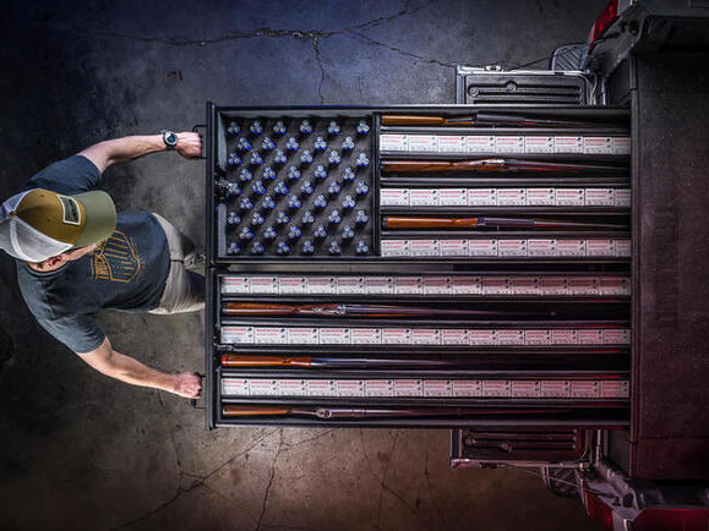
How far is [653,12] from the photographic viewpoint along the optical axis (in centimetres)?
196

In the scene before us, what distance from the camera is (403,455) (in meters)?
3.28

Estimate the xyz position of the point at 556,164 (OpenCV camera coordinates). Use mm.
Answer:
(1155, -577, 2332)

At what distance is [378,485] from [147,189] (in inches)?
119

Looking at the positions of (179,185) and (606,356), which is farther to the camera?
(179,185)

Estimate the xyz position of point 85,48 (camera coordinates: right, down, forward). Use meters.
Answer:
(-2.21, -1.78, 3.36)

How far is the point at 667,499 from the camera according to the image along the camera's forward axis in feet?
6.97

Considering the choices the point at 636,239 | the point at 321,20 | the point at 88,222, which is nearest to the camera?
the point at 88,222

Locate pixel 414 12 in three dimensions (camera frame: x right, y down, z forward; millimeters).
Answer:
(484, -2035, 3291)

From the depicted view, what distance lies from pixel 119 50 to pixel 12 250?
95.0 inches

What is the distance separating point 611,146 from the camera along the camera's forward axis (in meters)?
2.29

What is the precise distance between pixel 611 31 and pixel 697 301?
1532mm

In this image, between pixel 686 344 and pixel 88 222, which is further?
pixel 686 344

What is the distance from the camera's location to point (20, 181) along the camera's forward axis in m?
3.37

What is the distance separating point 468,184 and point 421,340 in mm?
923

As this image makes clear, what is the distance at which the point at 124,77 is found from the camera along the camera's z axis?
3333 mm

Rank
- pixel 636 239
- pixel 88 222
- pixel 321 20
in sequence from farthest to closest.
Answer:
pixel 321 20
pixel 636 239
pixel 88 222

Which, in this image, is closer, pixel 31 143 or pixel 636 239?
pixel 636 239

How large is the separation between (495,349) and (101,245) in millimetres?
2171

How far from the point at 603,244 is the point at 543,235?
331 millimetres

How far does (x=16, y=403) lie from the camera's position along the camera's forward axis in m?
3.38

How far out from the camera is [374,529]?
129 inches

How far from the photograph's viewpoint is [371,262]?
7.46 feet
